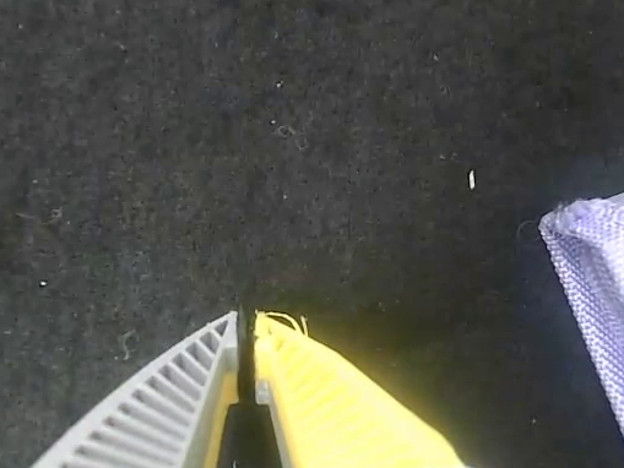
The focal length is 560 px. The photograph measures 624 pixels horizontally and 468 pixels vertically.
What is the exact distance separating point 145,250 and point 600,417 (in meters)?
0.132

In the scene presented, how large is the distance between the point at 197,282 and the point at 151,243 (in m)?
0.017

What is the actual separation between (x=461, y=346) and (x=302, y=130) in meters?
0.074

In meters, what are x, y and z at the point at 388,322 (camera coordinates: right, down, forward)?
(0.021, 0.025, 0.154)

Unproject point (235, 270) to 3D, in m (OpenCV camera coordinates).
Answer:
(-0.021, 0.010, 0.154)

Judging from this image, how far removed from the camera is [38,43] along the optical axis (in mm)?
157

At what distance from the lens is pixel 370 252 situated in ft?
0.508

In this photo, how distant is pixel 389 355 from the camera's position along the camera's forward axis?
0.153 metres

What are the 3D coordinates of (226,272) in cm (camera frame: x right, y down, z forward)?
(-2.4, 1.1, 15.4)

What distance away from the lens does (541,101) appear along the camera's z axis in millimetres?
158

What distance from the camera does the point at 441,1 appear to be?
6.26 inches

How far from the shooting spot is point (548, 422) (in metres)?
0.152

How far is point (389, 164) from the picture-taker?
0.513 ft

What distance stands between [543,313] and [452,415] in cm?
3.8

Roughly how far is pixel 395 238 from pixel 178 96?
7.3 centimetres

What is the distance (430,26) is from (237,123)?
61mm

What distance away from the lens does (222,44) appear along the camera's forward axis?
158mm

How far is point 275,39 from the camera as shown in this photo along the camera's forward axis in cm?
15.8
